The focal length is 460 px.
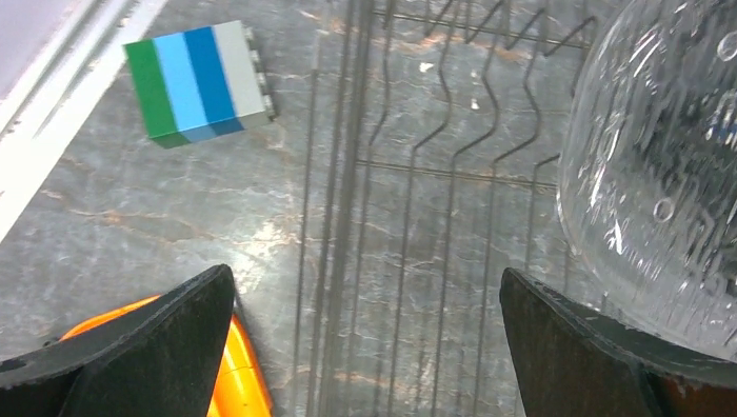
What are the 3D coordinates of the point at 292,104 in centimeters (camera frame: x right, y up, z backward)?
(-5.6, 7.6, -33.6)

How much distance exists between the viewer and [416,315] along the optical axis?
0.332 m

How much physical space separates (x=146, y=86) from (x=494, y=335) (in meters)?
0.296

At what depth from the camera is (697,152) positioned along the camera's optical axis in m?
0.163

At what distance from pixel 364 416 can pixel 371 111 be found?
22.2 centimetres

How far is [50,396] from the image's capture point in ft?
0.208

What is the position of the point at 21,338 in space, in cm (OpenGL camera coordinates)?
(-23.1, -8.7, -30.1)

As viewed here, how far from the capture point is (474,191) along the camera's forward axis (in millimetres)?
345

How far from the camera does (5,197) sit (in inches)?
12.38

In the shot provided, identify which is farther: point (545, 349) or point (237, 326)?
point (237, 326)

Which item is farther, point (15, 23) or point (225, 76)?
point (15, 23)

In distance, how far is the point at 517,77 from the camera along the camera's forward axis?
0.358 metres

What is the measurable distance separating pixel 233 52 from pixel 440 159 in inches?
6.42

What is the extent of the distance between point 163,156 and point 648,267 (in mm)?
300

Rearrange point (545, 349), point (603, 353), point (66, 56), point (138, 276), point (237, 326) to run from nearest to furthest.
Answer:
point (603, 353)
point (545, 349)
point (237, 326)
point (138, 276)
point (66, 56)

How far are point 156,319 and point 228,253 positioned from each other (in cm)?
22.9

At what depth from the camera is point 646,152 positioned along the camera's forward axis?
17.2 cm

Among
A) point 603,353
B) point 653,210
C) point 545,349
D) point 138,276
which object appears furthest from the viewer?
point 138,276

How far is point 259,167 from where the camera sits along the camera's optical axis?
329mm

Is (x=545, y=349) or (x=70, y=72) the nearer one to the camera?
(x=545, y=349)

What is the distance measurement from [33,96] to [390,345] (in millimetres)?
316

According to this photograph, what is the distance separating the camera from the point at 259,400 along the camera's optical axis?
0.287 meters

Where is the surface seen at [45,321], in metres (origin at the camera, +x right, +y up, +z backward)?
(-0.217, -0.076, -0.303)
